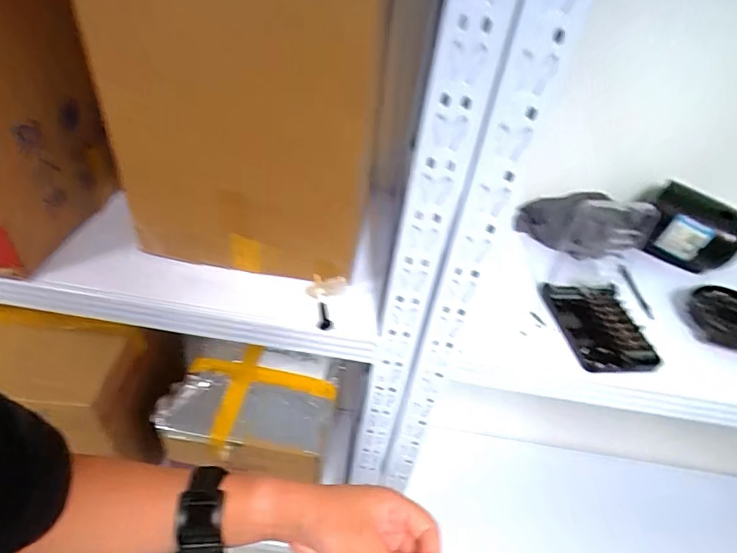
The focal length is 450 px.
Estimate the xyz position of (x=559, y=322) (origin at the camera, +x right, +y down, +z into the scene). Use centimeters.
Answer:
(28.9, 6.9, 70.0)

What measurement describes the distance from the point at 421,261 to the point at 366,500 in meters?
0.257

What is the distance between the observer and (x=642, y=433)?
4.386 feet

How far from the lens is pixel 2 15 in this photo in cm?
46.8

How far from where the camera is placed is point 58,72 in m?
0.523

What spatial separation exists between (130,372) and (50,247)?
49.6 centimetres

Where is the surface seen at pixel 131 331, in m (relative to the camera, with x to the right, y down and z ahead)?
(-0.524, 0.121, 0.987)

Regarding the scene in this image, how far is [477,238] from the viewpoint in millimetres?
492

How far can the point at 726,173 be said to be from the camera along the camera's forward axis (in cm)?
103.6

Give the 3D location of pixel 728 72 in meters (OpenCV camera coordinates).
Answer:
(0.548, -0.310, 0.712)

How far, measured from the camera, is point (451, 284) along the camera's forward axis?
0.534 metres

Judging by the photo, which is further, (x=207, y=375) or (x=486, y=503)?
(x=486, y=503)

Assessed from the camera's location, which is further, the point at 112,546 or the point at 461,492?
the point at 461,492

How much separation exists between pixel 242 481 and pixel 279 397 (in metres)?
0.675

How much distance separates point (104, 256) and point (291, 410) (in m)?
0.536

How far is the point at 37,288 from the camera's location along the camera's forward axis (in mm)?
606

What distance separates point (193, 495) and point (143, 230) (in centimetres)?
42.3

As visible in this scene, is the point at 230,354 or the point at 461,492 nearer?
the point at 230,354

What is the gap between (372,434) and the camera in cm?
75.6

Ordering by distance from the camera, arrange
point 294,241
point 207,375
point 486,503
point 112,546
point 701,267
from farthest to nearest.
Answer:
point 486,503 > point 207,375 > point 701,267 > point 294,241 > point 112,546

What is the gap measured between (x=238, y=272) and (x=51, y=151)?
0.290m

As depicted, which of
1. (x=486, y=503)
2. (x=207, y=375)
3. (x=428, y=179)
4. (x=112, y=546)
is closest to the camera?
(x=112, y=546)

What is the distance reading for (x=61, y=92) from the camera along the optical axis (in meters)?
0.543
